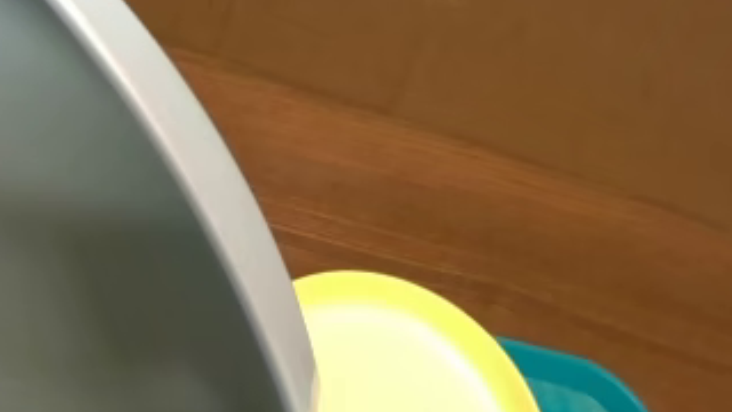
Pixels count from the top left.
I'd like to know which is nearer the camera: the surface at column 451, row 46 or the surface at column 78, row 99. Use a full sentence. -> Of the surface at column 451, row 46 and the surface at column 78, row 99, the shallower in depth is the surface at column 78, row 99.
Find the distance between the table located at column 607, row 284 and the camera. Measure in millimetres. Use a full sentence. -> Looking through the camera, the table located at column 607, row 284 is about 564 millimeters away.
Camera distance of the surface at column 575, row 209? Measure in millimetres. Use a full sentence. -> The estimated depth of the surface at column 575, row 209 from the camera is 616 millimeters.
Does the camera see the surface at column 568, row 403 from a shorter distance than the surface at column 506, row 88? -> Yes.
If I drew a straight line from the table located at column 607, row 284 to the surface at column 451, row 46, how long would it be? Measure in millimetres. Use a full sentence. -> The surface at column 451, row 46 lies at a distance from the table located at column 607, row 284 of about 213 millimeters.
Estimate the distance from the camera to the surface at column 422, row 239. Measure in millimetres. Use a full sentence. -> The surface at column 422, row 239 lies at roughly 520 millimeters from the camera.
